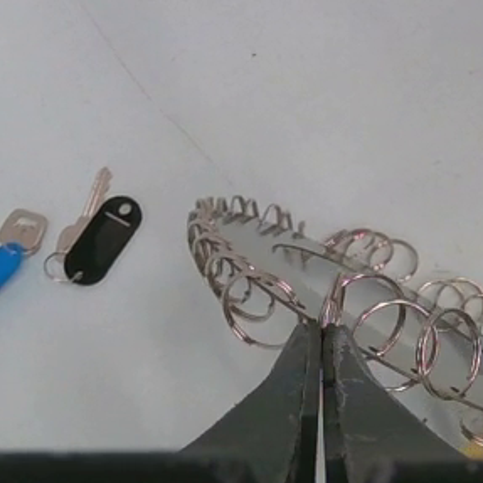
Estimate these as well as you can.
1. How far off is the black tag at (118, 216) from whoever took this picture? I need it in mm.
About 321 mm
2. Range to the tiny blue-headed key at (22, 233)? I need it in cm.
About 32 cm
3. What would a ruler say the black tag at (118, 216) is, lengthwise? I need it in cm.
About 5 cm
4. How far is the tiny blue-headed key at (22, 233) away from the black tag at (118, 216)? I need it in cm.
About 5 cm
